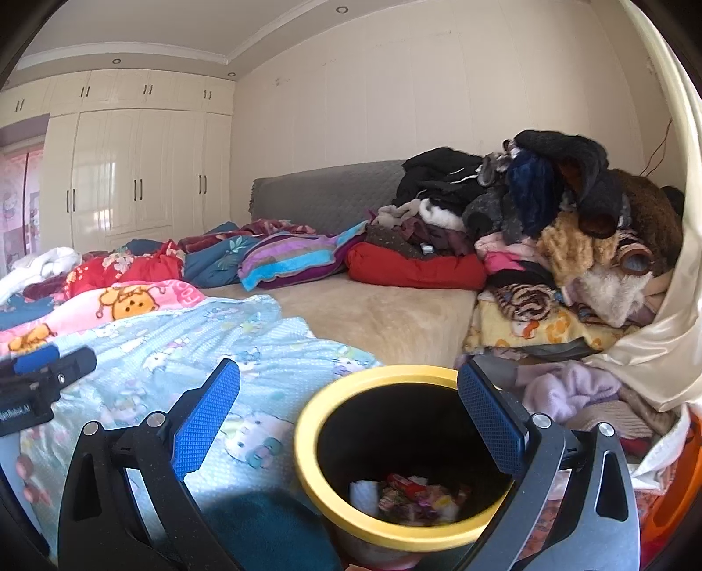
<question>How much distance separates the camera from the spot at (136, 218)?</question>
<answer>6.7ft</answer>
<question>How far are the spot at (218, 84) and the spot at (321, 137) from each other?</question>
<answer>6.2ft</answer>
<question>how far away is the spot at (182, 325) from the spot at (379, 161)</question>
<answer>5.5ft</answer>
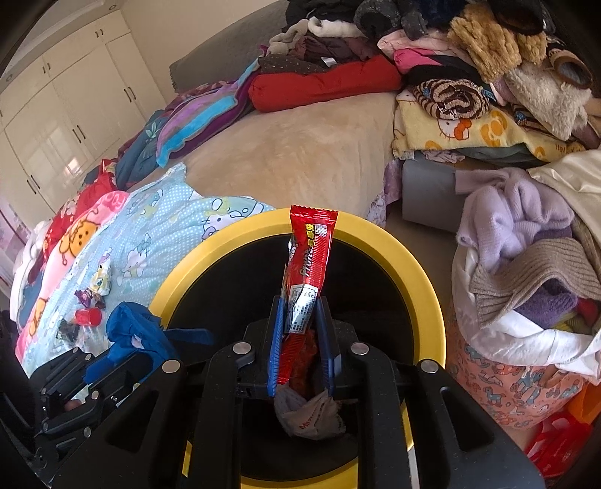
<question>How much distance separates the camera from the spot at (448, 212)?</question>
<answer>1.9ft</answer>
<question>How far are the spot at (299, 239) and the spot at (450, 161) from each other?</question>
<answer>2.1ft</answer>
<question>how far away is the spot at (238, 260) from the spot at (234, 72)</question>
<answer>5.4ft</answer>
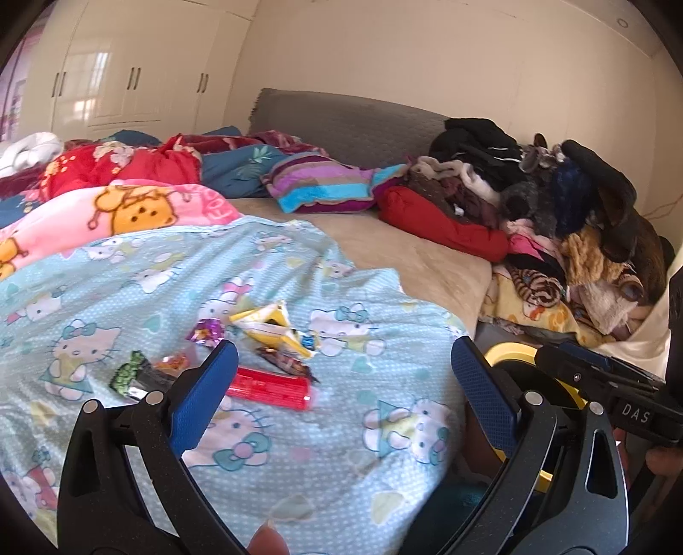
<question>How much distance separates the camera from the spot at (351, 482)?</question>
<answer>0.5ft</answer>
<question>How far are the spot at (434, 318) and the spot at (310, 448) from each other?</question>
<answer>0.9ft</answer>
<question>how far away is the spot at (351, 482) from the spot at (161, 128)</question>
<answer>9.6ft</answer>
